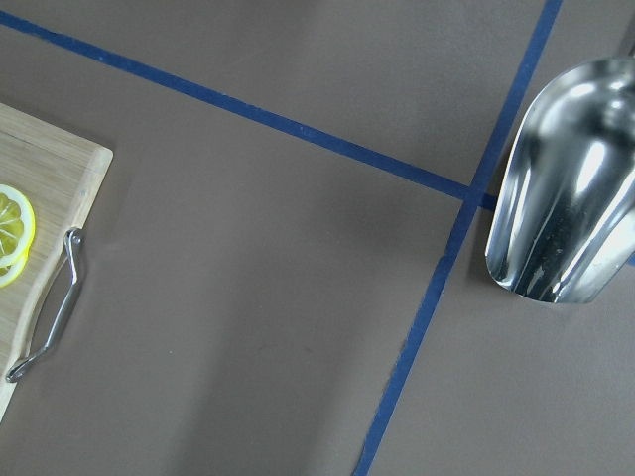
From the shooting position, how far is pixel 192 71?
335 mm

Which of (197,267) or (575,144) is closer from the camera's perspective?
(575,144)

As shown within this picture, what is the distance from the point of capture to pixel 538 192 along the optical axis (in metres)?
0.288

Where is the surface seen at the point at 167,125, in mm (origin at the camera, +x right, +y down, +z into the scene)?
(-110, -81, 334)

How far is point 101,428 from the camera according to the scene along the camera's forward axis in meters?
0.327

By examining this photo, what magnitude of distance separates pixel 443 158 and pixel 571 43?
0.115m

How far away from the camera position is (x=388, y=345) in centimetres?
31.0

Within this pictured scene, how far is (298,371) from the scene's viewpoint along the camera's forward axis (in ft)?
1.034

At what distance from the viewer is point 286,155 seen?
1.063ft

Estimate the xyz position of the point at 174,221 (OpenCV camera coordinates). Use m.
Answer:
(-0.104, -0.011, 0.330)

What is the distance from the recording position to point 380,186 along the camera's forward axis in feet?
1.036

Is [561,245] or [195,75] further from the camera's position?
[195,75]

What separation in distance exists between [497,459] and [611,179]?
19.1 cm

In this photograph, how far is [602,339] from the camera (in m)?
0.296

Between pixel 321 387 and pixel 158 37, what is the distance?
279mm

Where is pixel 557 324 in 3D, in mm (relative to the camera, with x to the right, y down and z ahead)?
(156, 58, 299)

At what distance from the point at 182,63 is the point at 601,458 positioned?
0.391 m

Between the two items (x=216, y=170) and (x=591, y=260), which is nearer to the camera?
(x=591, y=260)

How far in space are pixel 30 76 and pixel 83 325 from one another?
0.634 ft

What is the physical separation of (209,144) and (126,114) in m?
0.068

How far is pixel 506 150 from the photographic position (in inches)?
12.15
